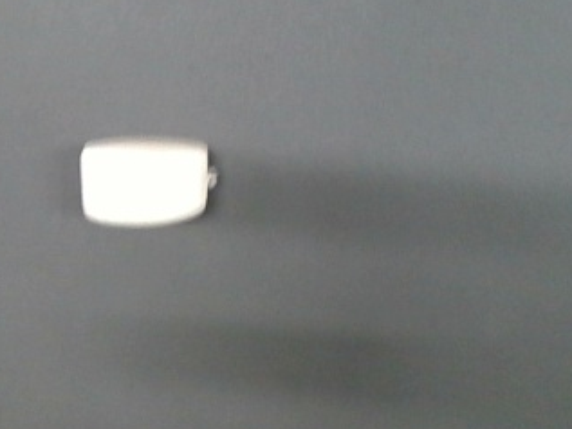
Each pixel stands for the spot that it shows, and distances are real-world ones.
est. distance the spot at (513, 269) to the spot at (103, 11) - 250 mm
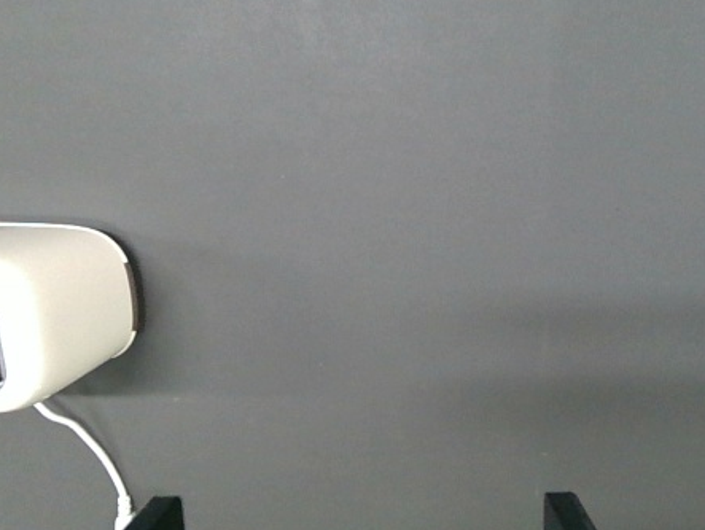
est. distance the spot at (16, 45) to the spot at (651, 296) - 635 mm
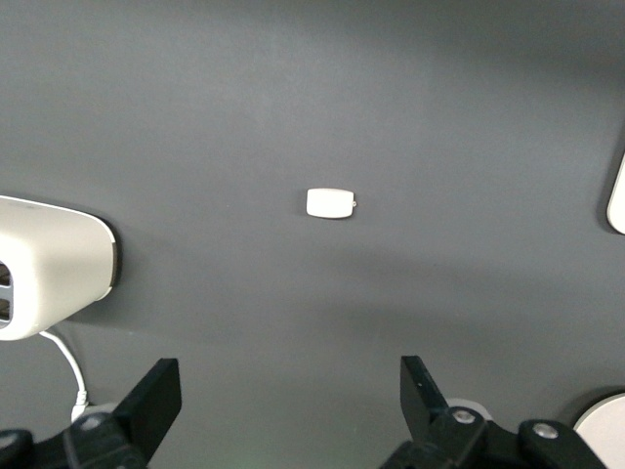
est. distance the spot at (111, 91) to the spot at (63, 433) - 533 mm
